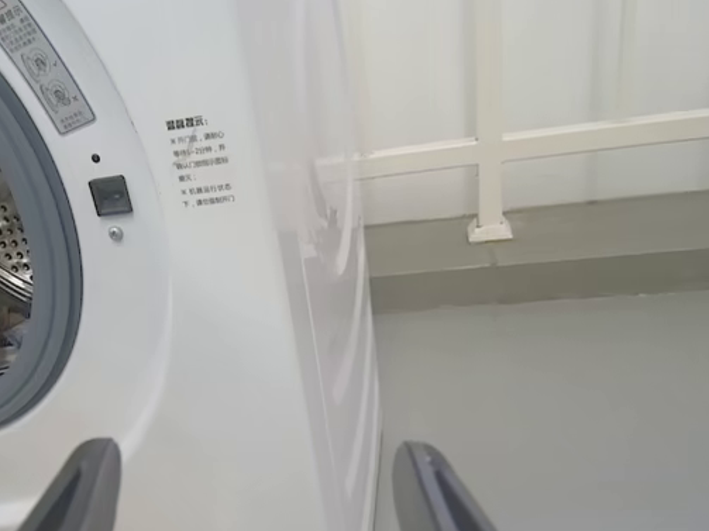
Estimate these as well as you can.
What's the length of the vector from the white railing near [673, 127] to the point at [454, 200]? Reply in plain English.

About 325 mm apart.

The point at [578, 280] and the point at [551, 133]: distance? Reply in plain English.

approx 228 mm

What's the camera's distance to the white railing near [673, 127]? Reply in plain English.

It's 1118 mm away.

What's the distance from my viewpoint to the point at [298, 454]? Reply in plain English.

It's 418 mm away.

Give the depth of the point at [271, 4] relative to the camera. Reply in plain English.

383 mm.

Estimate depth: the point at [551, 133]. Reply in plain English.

Around 1129 mm.

